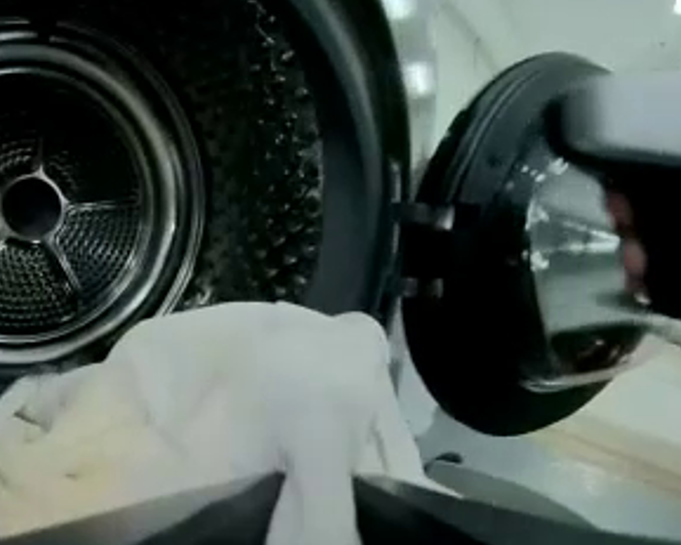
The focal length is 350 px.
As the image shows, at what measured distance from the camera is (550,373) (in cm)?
35.1

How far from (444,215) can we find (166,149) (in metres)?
0.49

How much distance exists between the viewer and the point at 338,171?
0.32 m

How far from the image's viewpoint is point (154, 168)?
57.0 centimetres

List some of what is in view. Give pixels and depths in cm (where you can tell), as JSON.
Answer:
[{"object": "cloth", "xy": [234, 385]}, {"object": "drum", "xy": [24, 201], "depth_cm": 41.1}]

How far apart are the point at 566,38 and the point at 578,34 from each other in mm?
177

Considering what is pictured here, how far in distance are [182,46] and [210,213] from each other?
11.37 inches

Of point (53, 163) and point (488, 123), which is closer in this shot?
point (488, 123)

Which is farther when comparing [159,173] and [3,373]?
[159,173]

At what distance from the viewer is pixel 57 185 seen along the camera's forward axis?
1.478 feet

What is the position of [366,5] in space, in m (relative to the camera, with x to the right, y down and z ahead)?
(0.022, -0.199, 0.236)

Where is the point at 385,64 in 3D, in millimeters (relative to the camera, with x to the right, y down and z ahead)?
(39, -171, 274)

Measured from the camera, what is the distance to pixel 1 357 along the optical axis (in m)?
0.39

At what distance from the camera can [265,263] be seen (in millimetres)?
551

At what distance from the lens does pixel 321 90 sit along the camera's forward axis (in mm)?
266

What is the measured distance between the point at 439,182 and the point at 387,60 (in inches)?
4.50

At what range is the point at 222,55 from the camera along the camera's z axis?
450mm

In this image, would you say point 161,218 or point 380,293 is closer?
point 380,293
